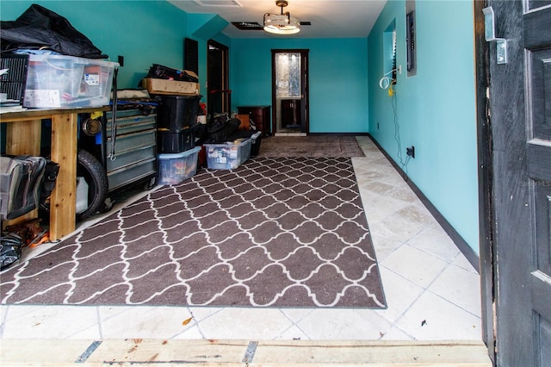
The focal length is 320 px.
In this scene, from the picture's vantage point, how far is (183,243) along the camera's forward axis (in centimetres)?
201

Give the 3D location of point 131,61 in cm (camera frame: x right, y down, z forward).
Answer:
(-160, -135, 356)

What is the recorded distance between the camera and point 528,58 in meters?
0.81

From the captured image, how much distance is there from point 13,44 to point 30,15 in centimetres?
35

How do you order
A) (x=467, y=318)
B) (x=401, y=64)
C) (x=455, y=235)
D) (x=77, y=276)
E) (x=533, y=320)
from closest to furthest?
(x=533, y=320)
(x=467, y=318)
(x=77, y=276)
(x=455, y=235)
(x=401, y=64)

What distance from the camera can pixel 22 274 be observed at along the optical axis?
164 cm

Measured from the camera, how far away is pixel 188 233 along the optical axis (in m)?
2.16

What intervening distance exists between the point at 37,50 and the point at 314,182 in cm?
256

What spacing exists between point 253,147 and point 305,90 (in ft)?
11.2

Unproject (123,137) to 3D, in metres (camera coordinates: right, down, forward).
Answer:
(-1.25, -0.38, 2.63)

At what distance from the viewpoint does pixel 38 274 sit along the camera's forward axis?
164cm

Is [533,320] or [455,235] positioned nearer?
[533,320]

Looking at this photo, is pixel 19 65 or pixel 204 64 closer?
pixel 19 65

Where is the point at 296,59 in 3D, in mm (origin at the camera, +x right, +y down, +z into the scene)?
(544, -3185, 8281)

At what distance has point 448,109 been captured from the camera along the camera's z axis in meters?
2.11

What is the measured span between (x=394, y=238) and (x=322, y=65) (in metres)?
6.40

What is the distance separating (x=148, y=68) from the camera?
3.88m

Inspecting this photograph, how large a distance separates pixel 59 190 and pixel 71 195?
102 millimetres

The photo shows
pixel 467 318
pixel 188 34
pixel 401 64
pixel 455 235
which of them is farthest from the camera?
pixel 188 34

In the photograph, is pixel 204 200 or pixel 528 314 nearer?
pixel 528 314

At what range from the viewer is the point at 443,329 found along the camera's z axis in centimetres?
120

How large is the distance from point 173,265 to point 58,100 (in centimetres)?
122

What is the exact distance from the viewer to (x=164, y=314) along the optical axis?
4.35 feet
